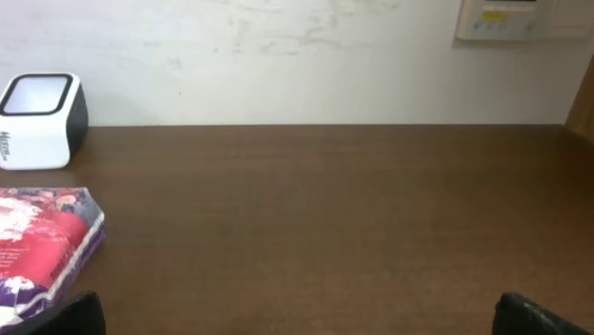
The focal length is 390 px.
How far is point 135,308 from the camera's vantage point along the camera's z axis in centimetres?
30.0

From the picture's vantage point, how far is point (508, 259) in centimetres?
37.4

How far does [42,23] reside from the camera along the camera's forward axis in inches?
20.56

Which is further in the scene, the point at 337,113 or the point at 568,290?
the point at 337,113

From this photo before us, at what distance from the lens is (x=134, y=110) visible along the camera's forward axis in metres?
0.596

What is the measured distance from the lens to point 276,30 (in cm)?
56.2

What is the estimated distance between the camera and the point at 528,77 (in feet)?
2.118

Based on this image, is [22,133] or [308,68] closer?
[22,133]

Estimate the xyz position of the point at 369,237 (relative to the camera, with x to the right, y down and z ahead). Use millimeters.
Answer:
(74, 71, 392)

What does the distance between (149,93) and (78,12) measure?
0.456ft

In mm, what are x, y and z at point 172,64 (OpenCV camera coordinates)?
(-183, -152, 568)

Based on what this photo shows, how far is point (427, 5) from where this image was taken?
56.9 cm

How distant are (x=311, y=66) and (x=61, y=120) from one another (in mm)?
347

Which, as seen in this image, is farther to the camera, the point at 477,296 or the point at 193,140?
the point at 193,140

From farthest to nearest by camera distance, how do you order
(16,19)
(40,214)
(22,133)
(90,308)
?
(16,19), (22,133), (40,214), (90,308)

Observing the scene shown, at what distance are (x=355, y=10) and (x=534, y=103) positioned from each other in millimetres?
366

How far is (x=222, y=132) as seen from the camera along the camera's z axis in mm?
598

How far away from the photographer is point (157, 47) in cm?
55.4

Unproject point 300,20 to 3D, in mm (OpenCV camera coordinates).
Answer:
(5, -211, 559)

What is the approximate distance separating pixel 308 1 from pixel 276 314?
0.427 metres

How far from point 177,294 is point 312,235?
0.465 feet

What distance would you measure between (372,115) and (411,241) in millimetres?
303

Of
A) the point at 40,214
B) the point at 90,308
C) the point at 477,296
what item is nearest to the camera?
the point at 90,308
